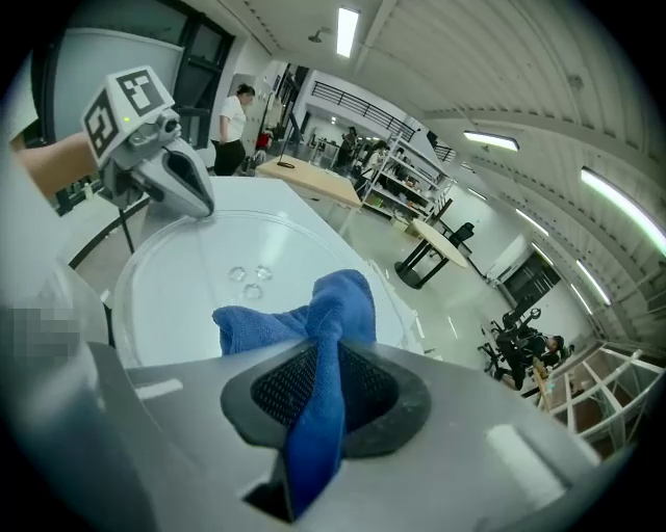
Is the camera more than 4 ft away from the surface at 455,241? True or false?
=> true
Which is closest to the camera between the surface at 262,161 and the surface at 400,303?
=> surface at 400,303
the surface at 199,161 or the surface at 297,356 nearer to camera
=> surface at 297,356
Looking at this photo, what's the depth of the surface at 409,251 (feet)? Leave out the unit.
=> 10.2
What's the distance to the surface at 438,341 from the camera position (feet)? Leave out the unit.
=> 5.5
